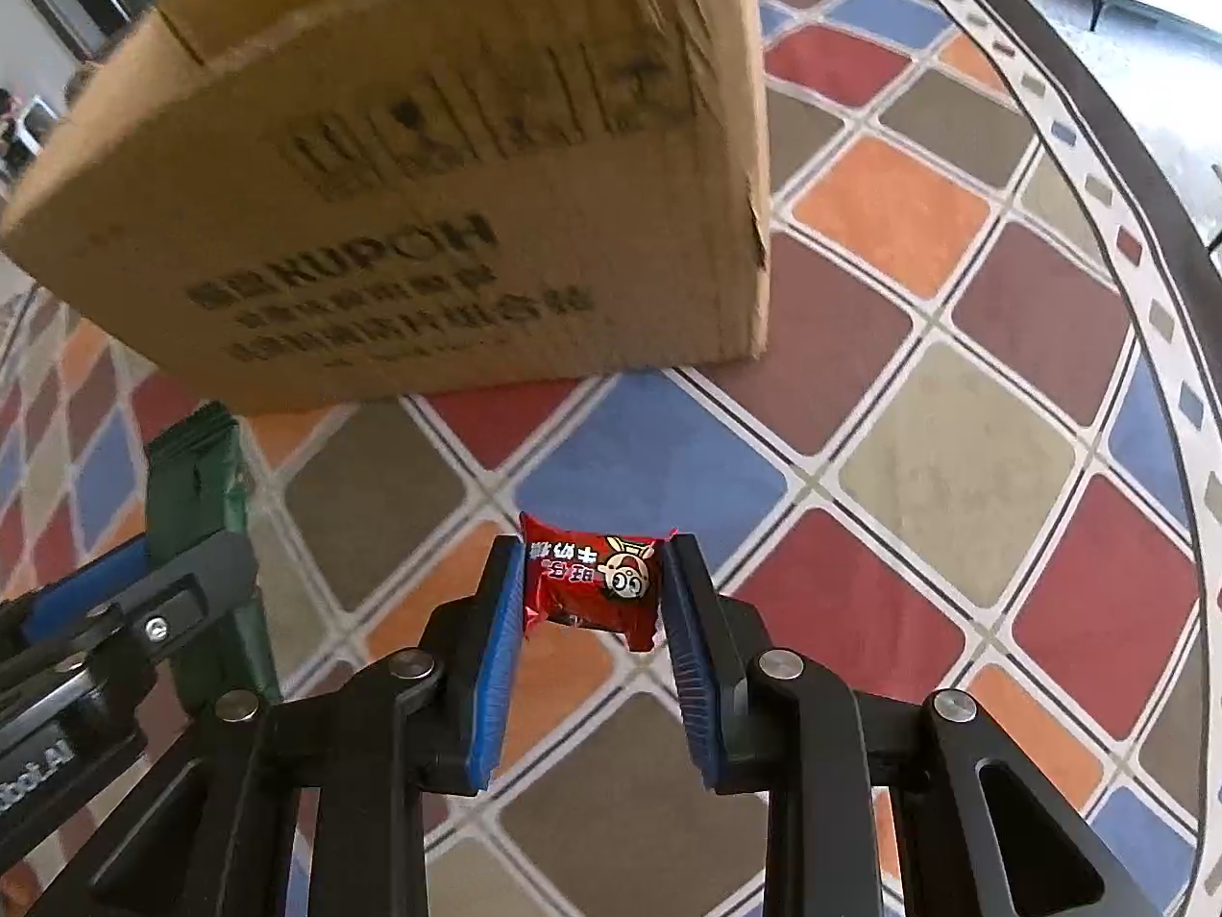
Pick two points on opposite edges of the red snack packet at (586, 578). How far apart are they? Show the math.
Actual size ≈ 2.0 cm
Edges: (578, 626), (595, 534)
Apparent size = √((595 - 578)² + (626 - 534)²) = 94 px
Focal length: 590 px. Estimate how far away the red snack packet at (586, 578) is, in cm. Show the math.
Distance = focal length × actual size / apparent size = 590 × 2.0 / 94 = 12.6 cm
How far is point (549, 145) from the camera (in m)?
0.106
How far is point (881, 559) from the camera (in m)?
0.157
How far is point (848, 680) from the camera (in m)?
0.144
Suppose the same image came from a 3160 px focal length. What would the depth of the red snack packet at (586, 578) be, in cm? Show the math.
Distance = focal length × actual size / apparent size = 3160 × 2.0 / 94 = 67.2 cm
